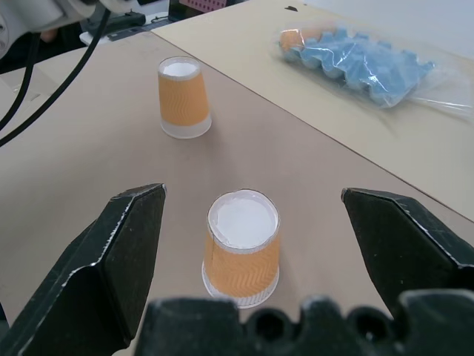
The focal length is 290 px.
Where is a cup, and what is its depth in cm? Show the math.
Position in the image: (183, 96)
Opposite edges: (182, 57), (187, 138)
Size in pixels = sqrt((187 - 182)^2 + (138 - 57)^2) = 81 px
Real size: about 10.1 cm
Distance = focal length * real size / size in pixels = 290 * 10.1 / 81 = 36.2 cm
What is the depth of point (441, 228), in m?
0.065
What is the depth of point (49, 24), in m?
0.215
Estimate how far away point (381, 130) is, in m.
0.410
